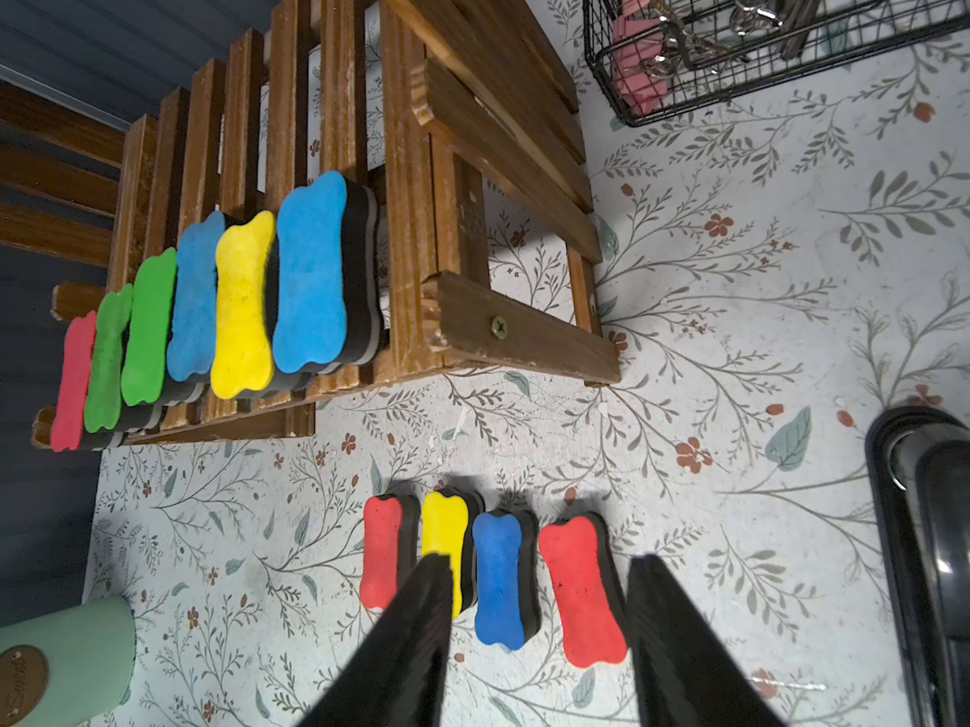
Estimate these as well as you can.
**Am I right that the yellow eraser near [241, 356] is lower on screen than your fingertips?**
No.

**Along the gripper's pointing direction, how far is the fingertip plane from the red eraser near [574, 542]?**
Around 116 millimetres.

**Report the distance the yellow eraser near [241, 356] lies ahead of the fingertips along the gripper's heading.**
Around 91 millimetres.

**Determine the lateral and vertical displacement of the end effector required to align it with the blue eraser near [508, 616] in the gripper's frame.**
Left: 22 millimetres / down: 179 millimetres.

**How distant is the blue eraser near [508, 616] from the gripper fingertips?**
Around 208 millimetres.

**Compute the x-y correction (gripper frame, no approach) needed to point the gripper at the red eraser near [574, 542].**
Right: 17 millimetres / down: 133 millimetres.

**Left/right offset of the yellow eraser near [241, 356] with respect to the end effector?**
Left: 123 millimetres.

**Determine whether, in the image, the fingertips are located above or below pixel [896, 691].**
Above.

